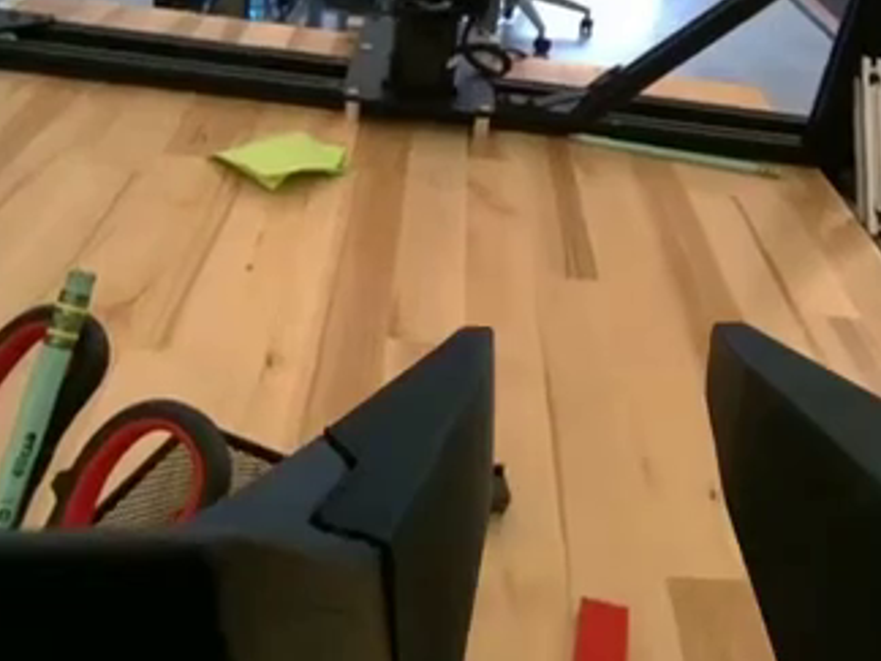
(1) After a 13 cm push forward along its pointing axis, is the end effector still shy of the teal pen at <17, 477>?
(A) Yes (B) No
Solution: (B) No
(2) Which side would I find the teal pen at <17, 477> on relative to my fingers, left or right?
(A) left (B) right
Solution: (A) left
